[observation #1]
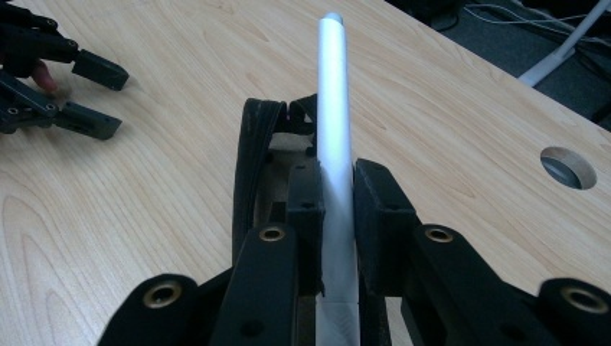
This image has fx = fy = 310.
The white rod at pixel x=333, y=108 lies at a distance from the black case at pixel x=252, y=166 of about 7 cm.
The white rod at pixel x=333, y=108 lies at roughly 12 cm from the camera.
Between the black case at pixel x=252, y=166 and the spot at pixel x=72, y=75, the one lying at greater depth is the spot at pixel x=72, y=75.
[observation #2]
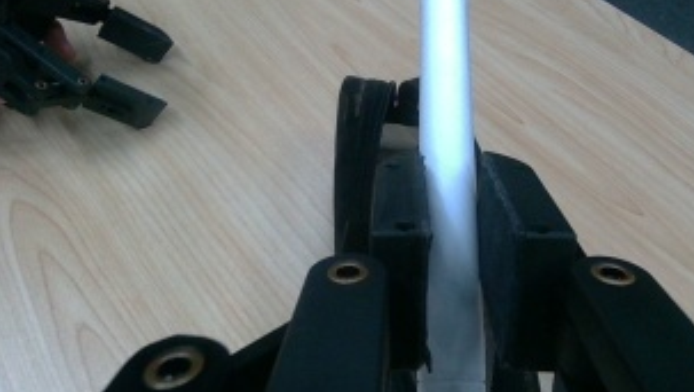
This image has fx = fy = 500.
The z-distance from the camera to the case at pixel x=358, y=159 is 22 cm.
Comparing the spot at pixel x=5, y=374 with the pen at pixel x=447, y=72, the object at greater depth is the spot at pixel x=5, y=374.
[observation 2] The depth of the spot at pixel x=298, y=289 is 26 cm.
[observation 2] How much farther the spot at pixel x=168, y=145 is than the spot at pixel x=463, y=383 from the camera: 22 cm.
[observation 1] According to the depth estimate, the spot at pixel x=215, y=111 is 29 cm from the camera.
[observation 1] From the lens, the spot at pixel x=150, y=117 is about 28 cm away.
